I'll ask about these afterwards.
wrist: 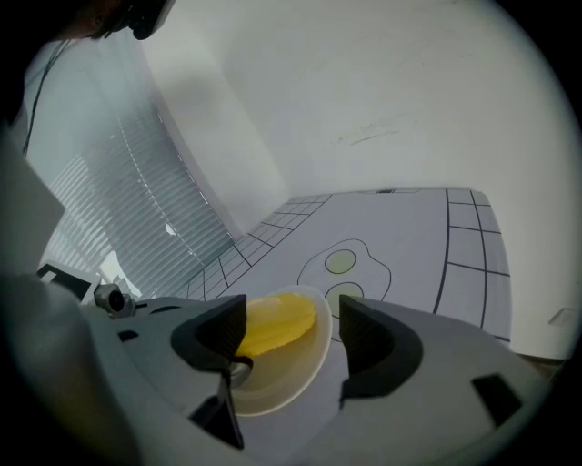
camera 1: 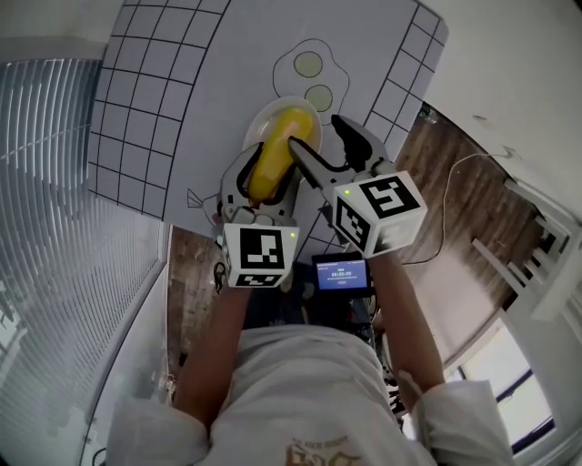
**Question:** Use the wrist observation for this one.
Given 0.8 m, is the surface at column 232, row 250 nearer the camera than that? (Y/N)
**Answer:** Y

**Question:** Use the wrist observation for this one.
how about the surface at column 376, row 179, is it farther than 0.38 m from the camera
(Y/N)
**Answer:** N

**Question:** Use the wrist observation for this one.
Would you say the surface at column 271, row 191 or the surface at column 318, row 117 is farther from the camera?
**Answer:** the surface at column 271, row 191

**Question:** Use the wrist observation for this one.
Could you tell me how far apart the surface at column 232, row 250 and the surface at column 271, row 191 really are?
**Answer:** 0.279 m

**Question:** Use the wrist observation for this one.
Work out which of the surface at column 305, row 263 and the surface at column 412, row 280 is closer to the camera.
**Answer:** the surface at column 412, row 280

